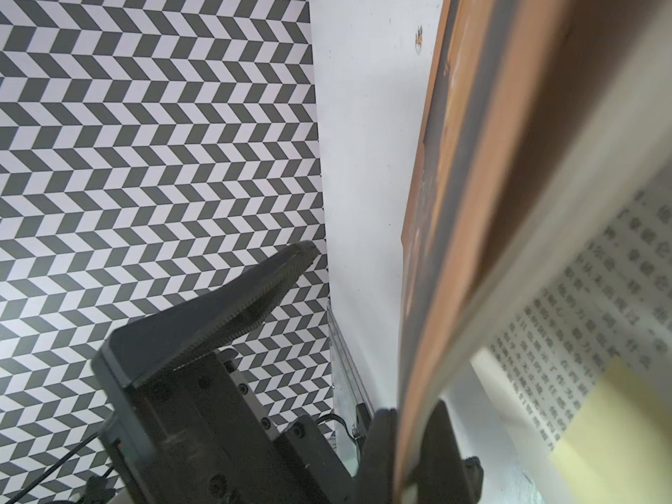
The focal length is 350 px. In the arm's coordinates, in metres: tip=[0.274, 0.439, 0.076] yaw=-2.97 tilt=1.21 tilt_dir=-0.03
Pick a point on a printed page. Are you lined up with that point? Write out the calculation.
Printed page: pixel (669, 270)
Going straight down, the gripper lands at: (561, 356)
Error right in the image ≈ 0.024 m
Error up in the image ≈ 0.039 m
Image right, in the arm's axes = (cos(yaw), sin(yaw)) = (cos(-2.97), sin(-2.97)) = (-0.985, -0.171)
Image up, in the arm's axes = (-sin(yaw), cos(yaw)) = (0.171, -0.985)
Move = error right × image right + error up × image up = 0.024 × (-0.985, -0.171) + 0.039 × (0.171, -0.985) = (-0.017, -0.043) m
New position = tip + move = (0.274, 0.439) + (-0.017, -0.043) = (0.257, 0.396) m
Length of the move = √((-0.017)² + (-0.043)²) = 0.046 m
Lined up (within 0.02 m)? 0.046 ≥ 0.02, so no
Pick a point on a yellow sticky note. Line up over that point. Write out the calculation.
Yellow sticky note: pixel (625, 423)
Going straight down, the gripper lands at: (561, 356)
Error right in the image ≈ 0.024 m
Error up in the image ≈ -0.001 m
Image right, in the arm's axes = (cos(yaw), sin(yaw)) = (cos(-2.97), sin(-2.97)) = (-0.985, -0.171)
Image up, in the arm's axes = (-sin(yaw), cos(yaw)) = (0.171, -0.985)
Move = error right × image right + error up × image up = 0.024 × (-0.985, -0.171) + (-0.001) × (0.171, -0.985) = (-0.024, -0.003) m
New position = tip + move = (0.274, 0.439) + (-0.024, -0.003) = (0.250, 0.436) m
Length of the move = √((-0.024)² + (-0.003)²) = 0.024 m
Lined up before moving (within 0.02 m)? 0.024 ≥ 0.02, so no
